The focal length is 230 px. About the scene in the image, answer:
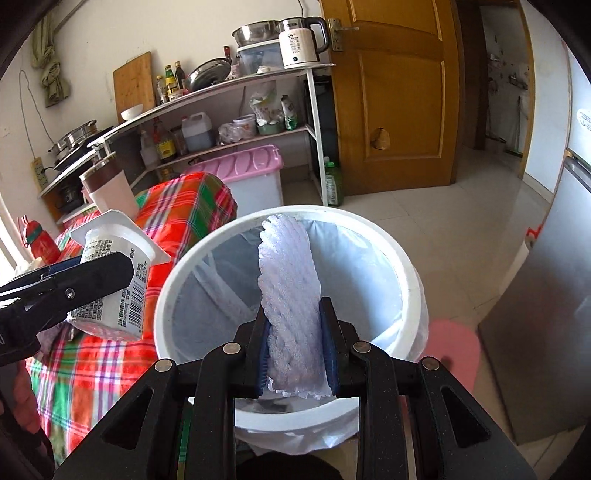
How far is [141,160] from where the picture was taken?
105.6 cm

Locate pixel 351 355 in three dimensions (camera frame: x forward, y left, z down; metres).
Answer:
(0.075, -0.021, 0.039)

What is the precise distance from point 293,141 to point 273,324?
4.385ft

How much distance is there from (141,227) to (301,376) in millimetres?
360

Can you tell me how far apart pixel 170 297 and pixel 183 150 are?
1212 mm

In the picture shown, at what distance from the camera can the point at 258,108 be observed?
3.160 ft

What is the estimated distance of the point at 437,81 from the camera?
0.770 m

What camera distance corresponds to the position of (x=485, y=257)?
2.510 feet

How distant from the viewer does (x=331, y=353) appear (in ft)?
0.253

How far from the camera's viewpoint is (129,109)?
2.259 feet

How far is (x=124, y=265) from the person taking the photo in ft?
0.297

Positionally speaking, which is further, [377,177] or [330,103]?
[377,177]

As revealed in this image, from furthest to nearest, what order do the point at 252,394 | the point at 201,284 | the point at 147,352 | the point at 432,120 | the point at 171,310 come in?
the point at 432,120 → the point at 201,284 → the point at 171,310 → the point at 147,352 → the point at 252,394

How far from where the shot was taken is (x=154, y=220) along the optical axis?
324 millimetres

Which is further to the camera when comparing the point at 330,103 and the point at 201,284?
the point at 330,103

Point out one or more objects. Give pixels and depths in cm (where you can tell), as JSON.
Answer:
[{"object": "foam fruit net", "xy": [286, 280]}, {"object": "white bin", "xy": [406, 259], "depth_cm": 18.5}]

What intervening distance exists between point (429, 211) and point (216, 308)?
1172 millimetres

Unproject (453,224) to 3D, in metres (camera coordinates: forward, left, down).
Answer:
(0.953, -0.814, -0.122)
